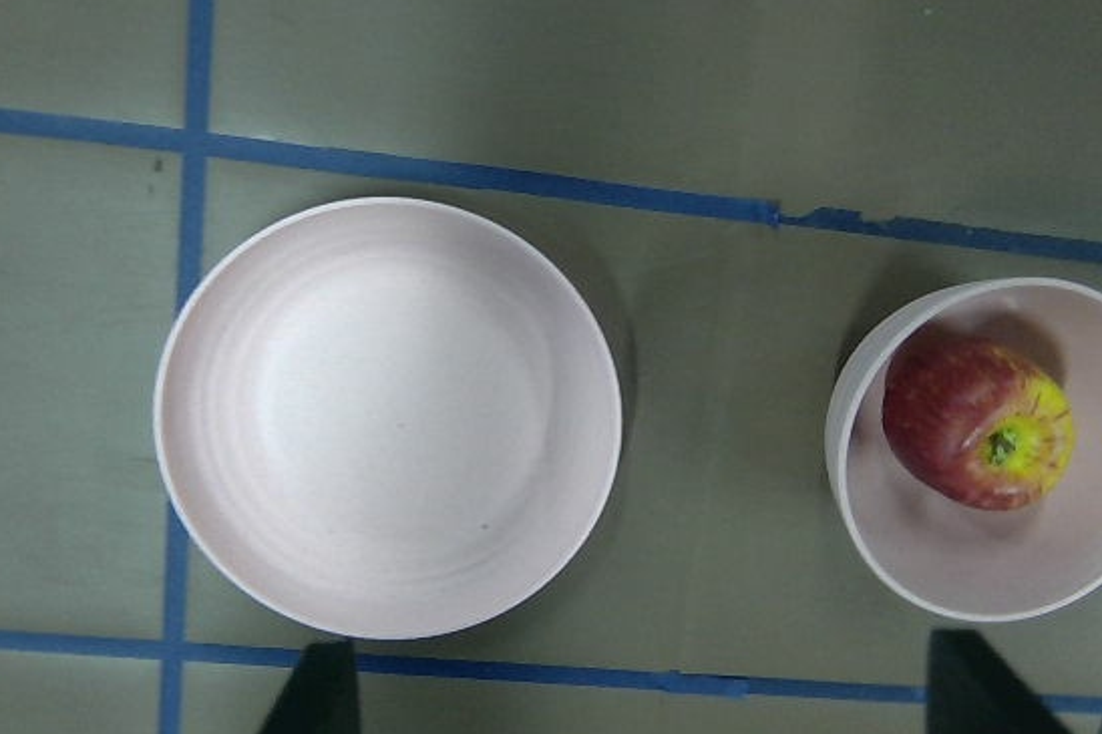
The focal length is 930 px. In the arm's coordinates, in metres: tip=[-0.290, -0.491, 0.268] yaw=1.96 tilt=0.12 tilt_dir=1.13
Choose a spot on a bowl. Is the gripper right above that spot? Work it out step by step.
Bowl: pixel (389, 387)
Spot straight below the gripper: (541, 338)
Gap right in the picture ≈ -0.070 m
Gap up in the picture ≈ -0.022 m
Picture right, in the arm's axes = (cos(yaw), sin(yaw)) = (cos(1.96), sin(1.96)) = (-0.379, 0.925)
Picture up, in the arm's axes = (-sin(yaw), cos(yaw)) = (-0.925, -0.379)
Move = gap right × picture right + gap up × picture up = -0.070 × (-0.379, 0.925) + (-0.022) × (-0.925, -0.379) = (0.047, -0.056) m
New position = tip + move = (-0.290, -0.491) + (0.047, -0.056) = (-0.243, -0.547) m
Length of the move = √(0.047² + (-0.056)²) = 0.073 m
Lined up (within 0.02 m)? 0.073 ≥ 0.02, so no
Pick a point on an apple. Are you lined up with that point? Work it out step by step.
Apple: pixel (980, 423)
Spot straight below the gripper: (541, 338)
Gap right in the picture ≈ 0.176 m
Gap up in the picture ≈ -0.027 m
Picture right, in the arm's axes = (cos(yaw), sin(yaw)) = (cos(1.96), sin(1.96)) = (-0.379, 0.925)
Picture up, in the arm's axes = (-sin(yaw), cos(yaw)) = (-0.925, -0.379)
Move = gap right × picture right + gap up × picture up = 0.176 × (-0.379, 0.925) + (-0.027) × (-0.925, -0.379) = (-0.042, 0.173) m
New position = tip + move = (-0.290, -0.491) + (-0.042, 0.173) = (-0.332, -0.318) m
Length of the move = √((-0.042)² + 0.173²) = 0.178 m
Lined up (within 0.02 m)? 0.178 ≥ 0.02, so no
